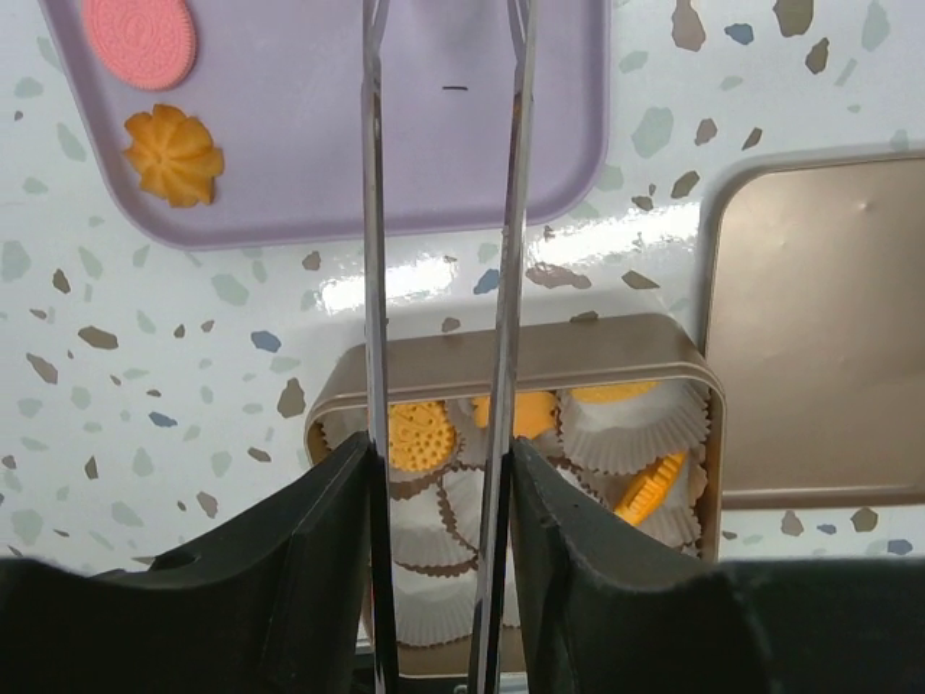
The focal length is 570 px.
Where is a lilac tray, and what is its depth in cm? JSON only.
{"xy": [270, 86], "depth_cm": 23.8}
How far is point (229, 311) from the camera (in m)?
0.29
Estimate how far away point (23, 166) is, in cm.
26.1
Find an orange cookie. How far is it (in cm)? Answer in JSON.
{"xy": [175, 155], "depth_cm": 24.1}
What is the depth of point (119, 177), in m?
0.25
